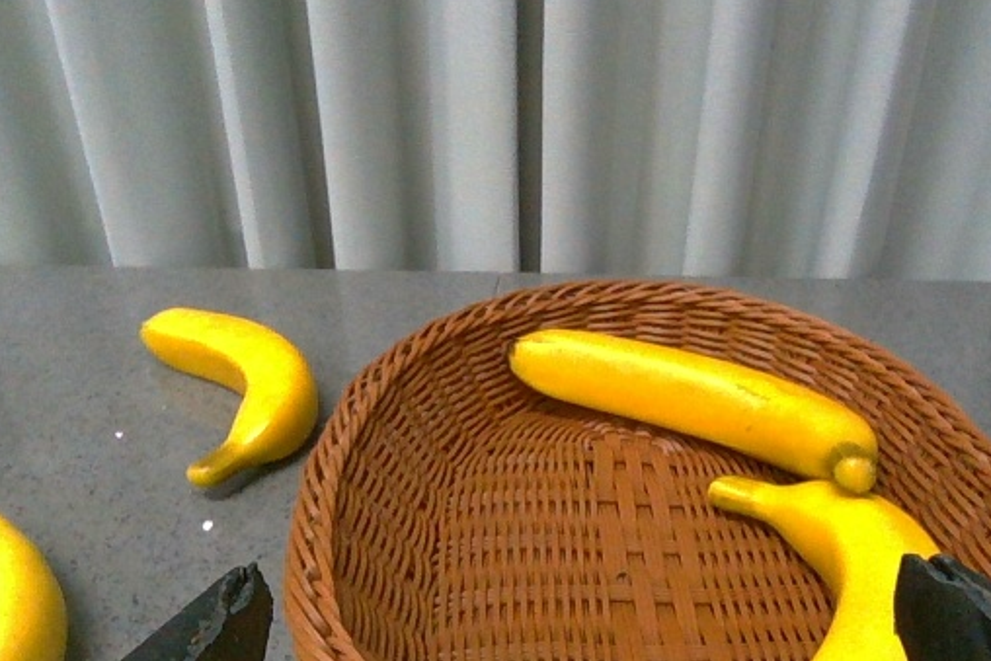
From the camera's view, to catch the small banana seen at (233,351) before it topples sideways into the larger banana seen at (726,404), put the support on its right or left side? Answer in JSON.
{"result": "right"}
Which side edge of the frame is the larger banana seen at (726,404) farthest from: left or right? Answer in JSON.
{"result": "left"}
Which side, left or right, should the arm veer to avoid clipping the small banana seen at (233,351)? Answer in JSON.
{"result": "right"}
